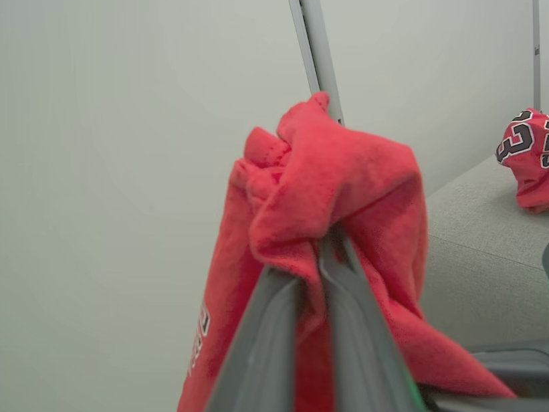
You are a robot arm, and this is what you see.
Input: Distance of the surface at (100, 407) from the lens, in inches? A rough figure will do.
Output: Around 24 inches.
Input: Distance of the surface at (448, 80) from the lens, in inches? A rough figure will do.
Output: Around 36 inches.
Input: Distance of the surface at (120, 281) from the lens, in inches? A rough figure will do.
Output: Around 23 inches.
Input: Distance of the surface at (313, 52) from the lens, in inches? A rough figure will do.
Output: Around 28 inches.
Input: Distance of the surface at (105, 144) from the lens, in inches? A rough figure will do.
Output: Around 21 inches.
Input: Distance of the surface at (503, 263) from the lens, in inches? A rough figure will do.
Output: Around 16 inches.
